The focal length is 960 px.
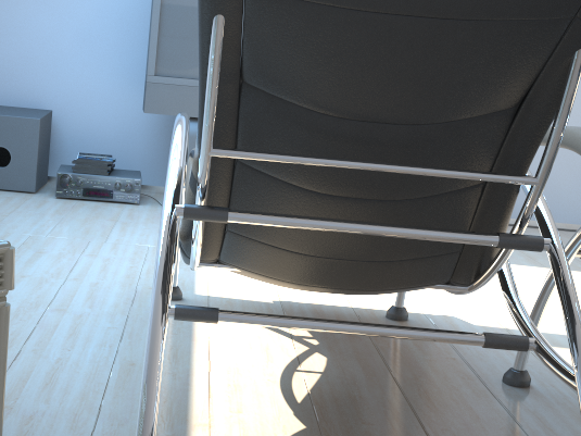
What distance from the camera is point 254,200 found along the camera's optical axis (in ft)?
6.60

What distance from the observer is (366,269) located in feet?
6.99

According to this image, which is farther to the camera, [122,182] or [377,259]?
[122,182]

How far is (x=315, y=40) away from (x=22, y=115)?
3682 millimetres

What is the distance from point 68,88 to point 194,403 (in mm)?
3555

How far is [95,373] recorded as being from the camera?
2.40 m

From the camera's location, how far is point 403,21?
1645 millimetres

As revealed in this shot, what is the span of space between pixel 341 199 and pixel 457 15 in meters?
0.48

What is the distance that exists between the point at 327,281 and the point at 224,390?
1.42 ft

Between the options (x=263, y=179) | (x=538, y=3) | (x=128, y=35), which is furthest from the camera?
(x=128, y=35)

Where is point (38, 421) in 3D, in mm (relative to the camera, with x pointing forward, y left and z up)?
(2055, 542, -438)

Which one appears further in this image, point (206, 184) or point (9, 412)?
point (9, 412)

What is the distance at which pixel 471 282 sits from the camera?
2.23 m

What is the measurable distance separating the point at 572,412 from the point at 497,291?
1.38 meters

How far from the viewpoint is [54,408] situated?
214 centimetres

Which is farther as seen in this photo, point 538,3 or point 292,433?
point 292,433

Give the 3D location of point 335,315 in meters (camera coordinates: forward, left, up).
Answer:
(3.24, -0.15, -0.32)

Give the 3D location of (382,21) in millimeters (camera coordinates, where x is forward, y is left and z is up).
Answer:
(1645, -156, 334)

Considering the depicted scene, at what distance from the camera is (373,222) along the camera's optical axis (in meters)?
1.92

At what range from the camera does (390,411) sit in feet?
7.84

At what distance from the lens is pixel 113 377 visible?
2.38m

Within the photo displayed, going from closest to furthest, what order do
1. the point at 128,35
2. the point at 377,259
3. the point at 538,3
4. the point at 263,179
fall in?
the point at 538,3 < the point at 263,179 < the point at 377,259 < the point at 128,35

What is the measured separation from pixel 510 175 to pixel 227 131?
548mm
